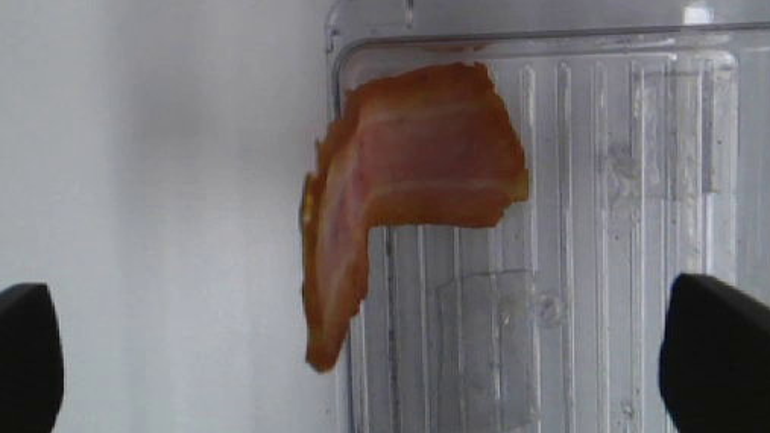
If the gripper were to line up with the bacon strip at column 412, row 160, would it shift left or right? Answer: right
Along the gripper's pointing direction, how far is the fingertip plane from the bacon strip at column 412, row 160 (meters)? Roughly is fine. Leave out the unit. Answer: 0.11
